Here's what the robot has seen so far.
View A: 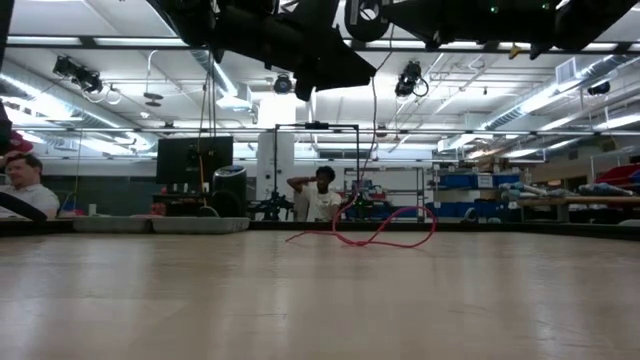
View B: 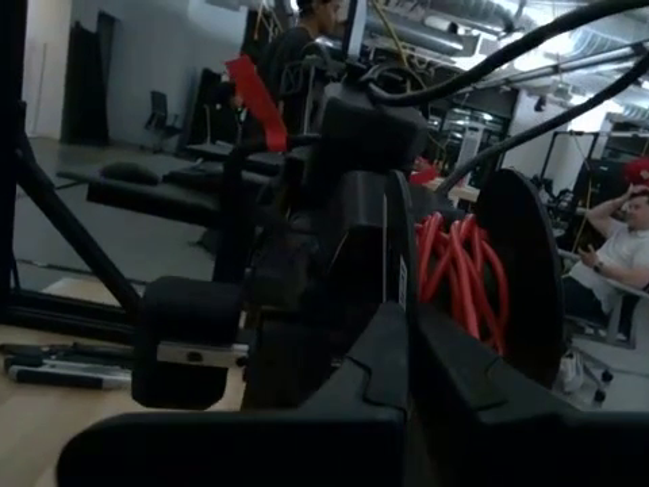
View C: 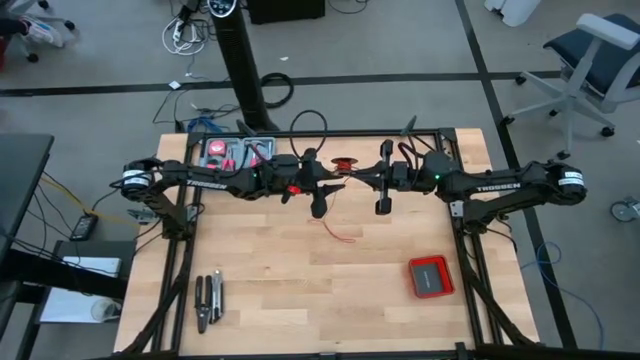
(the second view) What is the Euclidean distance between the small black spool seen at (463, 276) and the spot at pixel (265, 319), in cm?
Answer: 10.3 cm
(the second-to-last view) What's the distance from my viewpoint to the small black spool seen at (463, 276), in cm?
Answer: 12.1 cm
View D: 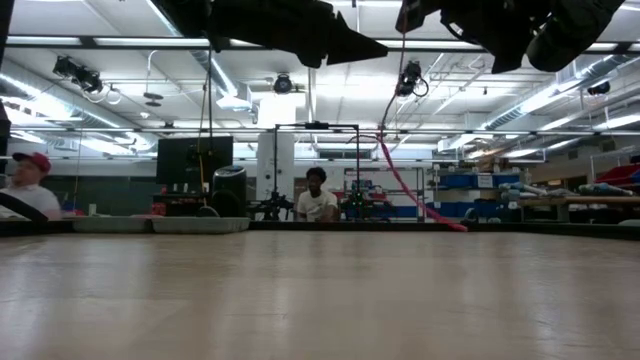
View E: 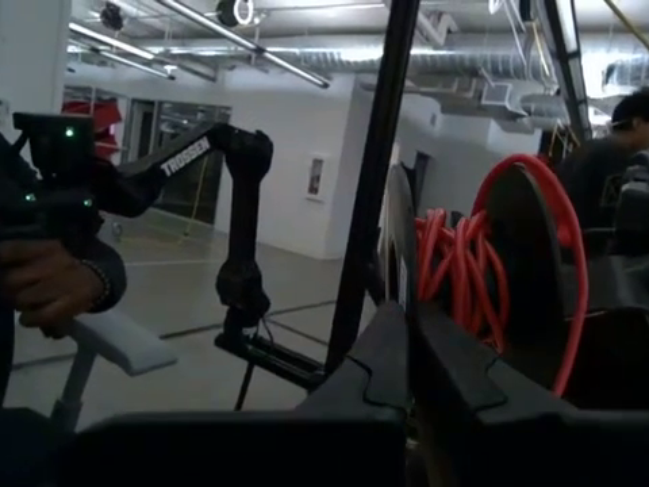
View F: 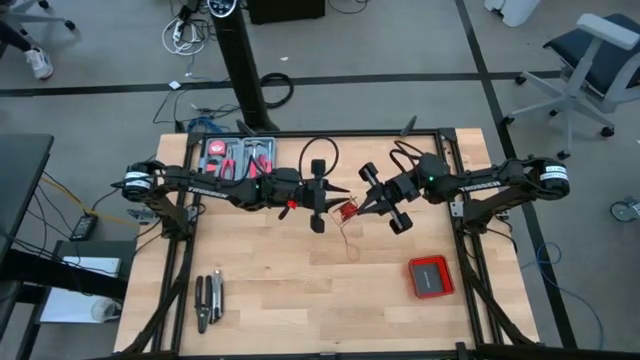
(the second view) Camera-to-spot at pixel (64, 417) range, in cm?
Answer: 48.2 cm
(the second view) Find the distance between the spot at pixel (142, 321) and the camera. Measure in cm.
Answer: 17.9 cm
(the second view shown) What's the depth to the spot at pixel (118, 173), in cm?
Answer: 103.5 cm
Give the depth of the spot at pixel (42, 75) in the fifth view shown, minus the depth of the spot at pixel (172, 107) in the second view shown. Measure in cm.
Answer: -296.8 cm
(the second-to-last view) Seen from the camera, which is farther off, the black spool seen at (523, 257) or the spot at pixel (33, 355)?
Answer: The spot at pixel (33, 355)
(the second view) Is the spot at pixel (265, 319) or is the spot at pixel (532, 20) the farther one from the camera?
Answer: The spot at pixel (532, 20)
